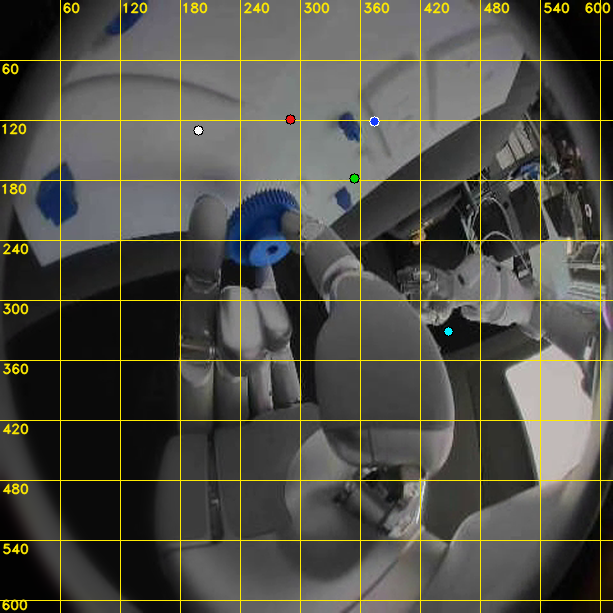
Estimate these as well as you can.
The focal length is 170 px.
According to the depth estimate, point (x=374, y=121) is 112 mm from the camera.
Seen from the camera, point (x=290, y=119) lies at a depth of 89 mm.
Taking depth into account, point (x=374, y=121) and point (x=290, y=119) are 82 mm apart.
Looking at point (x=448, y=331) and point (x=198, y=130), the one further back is point (x=448, y=331).
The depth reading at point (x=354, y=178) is 192 mm.
